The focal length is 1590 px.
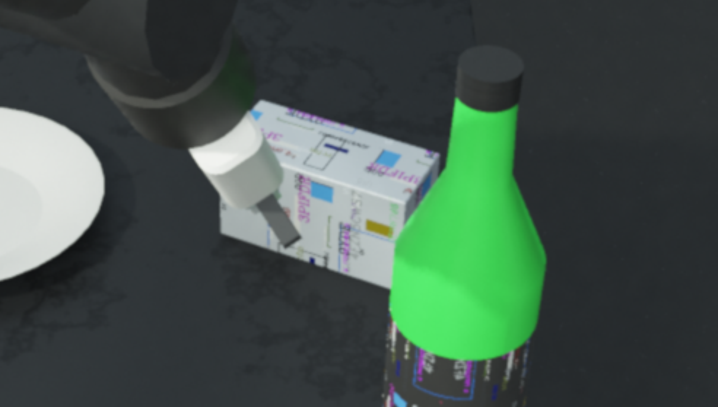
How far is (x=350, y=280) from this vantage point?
3.457ft

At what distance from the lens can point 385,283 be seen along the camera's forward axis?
1047mm

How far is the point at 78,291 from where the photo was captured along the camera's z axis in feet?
3.40

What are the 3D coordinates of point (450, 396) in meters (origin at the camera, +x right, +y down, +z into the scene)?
(0.046, 0.097, 0.804)

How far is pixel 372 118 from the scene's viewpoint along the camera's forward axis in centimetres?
119.6

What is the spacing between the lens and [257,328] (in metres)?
1.01

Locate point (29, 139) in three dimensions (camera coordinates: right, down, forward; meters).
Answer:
(-0.234, -0.046, 1.134)

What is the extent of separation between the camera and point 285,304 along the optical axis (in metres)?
1.03

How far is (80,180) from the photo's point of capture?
1098 millimetres

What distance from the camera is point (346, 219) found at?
3.374 feet

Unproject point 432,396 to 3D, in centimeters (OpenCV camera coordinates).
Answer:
(3.7, 9.8, 80.7)

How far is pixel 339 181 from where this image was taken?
101.4cm
